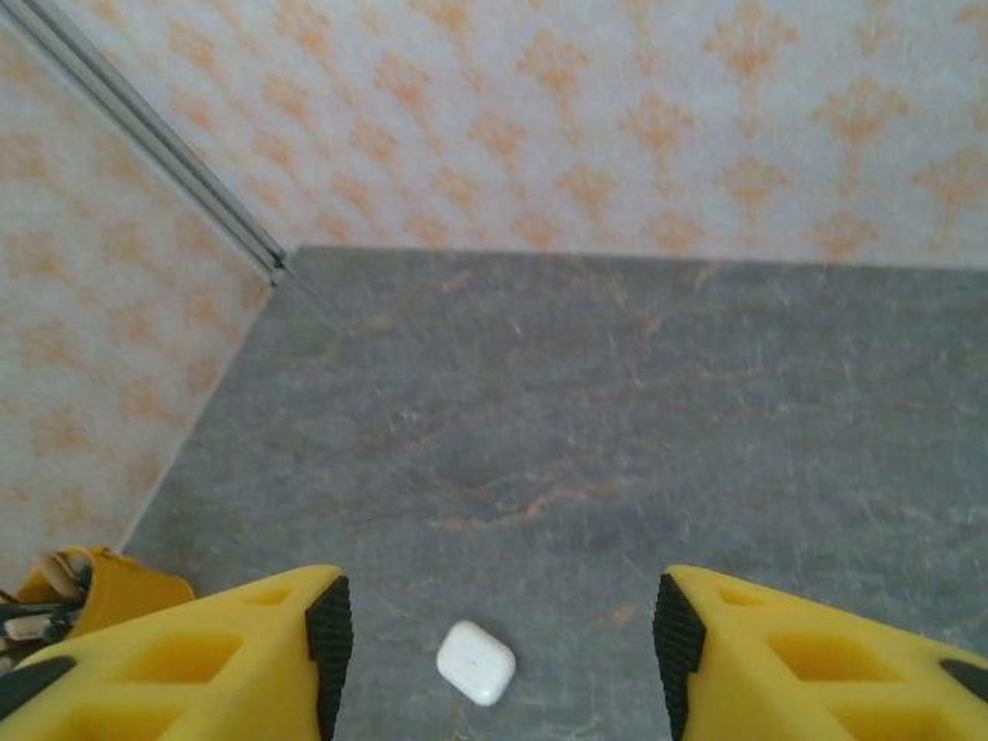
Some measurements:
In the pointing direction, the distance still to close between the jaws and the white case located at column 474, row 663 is 24 centimeters.
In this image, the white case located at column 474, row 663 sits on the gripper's left.
